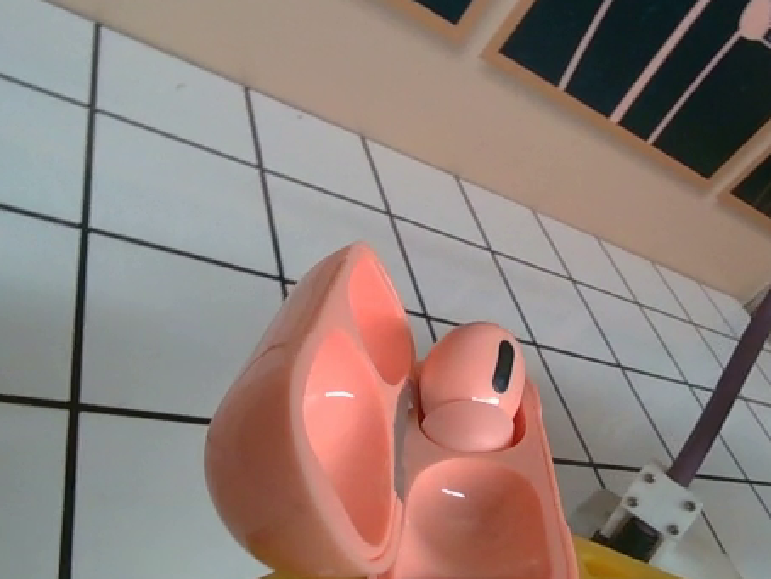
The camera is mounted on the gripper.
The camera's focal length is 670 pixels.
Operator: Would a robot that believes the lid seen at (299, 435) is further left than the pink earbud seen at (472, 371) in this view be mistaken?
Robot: no
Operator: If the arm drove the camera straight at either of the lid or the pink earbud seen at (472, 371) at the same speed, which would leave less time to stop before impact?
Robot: the lid
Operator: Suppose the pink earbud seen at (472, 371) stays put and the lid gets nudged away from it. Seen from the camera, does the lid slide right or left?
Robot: left
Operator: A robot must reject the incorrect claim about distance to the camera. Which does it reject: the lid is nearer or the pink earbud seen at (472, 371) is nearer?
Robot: the pink earbud is nearer
